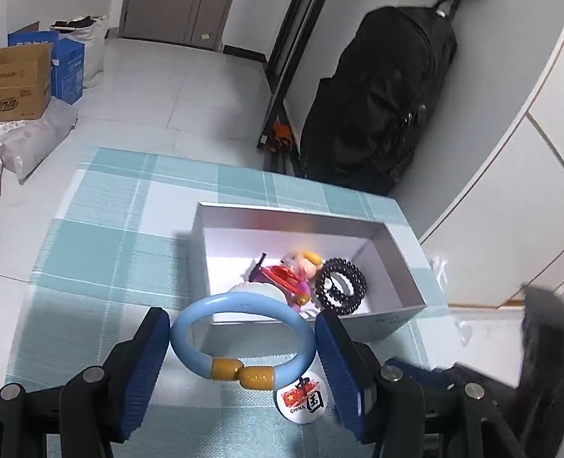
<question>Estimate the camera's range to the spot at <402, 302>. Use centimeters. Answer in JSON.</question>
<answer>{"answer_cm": 25.0}</answer>
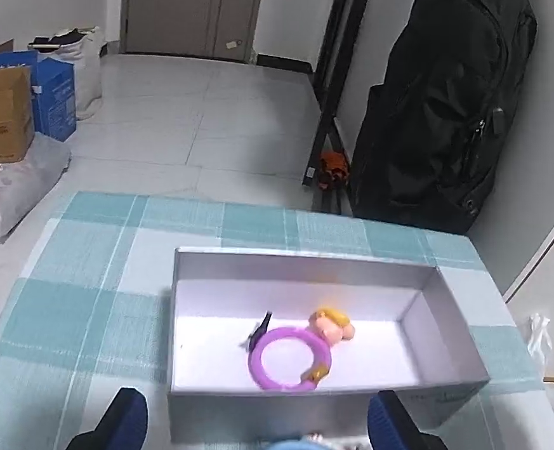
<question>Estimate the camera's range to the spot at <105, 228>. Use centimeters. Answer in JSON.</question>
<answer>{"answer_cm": 31.7}</answer>
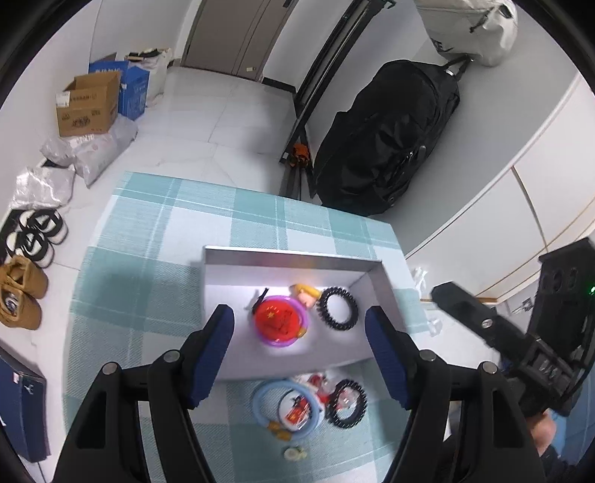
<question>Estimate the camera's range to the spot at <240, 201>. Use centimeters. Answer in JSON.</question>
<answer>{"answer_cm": 29.1}</answer>
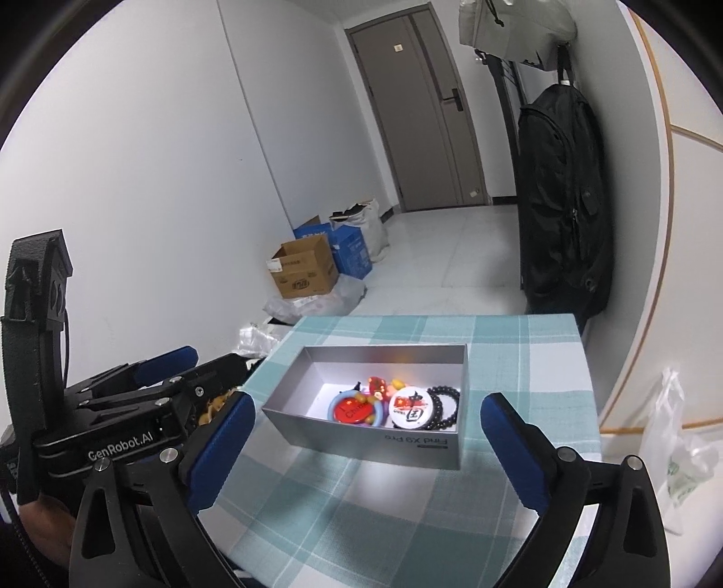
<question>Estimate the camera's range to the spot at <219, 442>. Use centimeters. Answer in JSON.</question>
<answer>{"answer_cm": 7.2}</answer>
